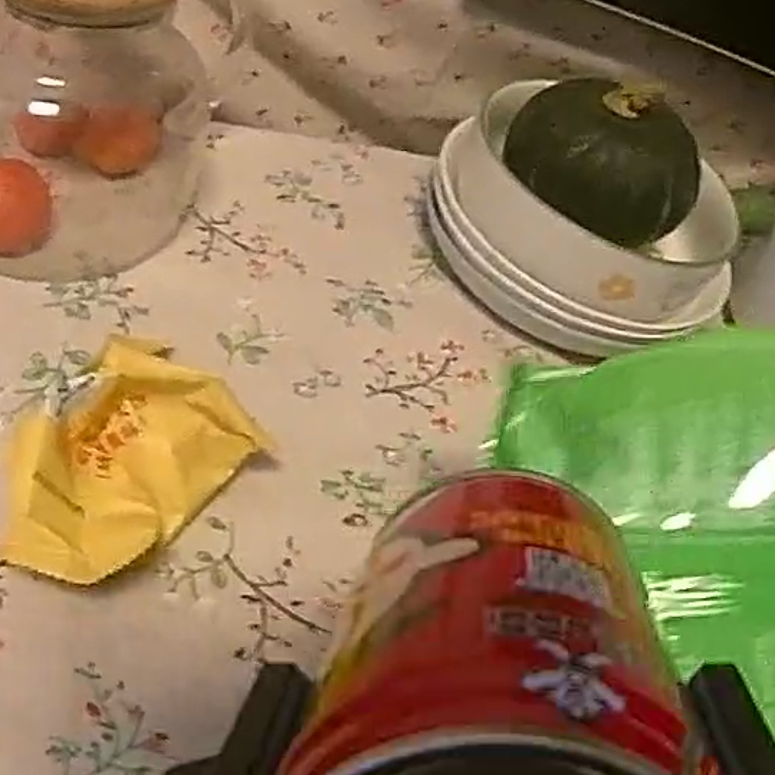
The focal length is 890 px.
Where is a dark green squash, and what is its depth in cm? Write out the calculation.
Position in the image: (601, 154)
Opposite edges: (529, 99), (693, 206)
Apparent size = √((693 - 529)² + (206 - 99)²) = 196 px
Actual size ≈ 9.7 cm
Distance = focal length × actual size / apparent size = 890 × 9.7 / 196 = 44.0 cm
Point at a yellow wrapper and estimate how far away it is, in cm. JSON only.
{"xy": [105, 478], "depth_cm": 27.4}
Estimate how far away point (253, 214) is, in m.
0.420
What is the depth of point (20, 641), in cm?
24.8
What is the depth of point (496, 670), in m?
0.085
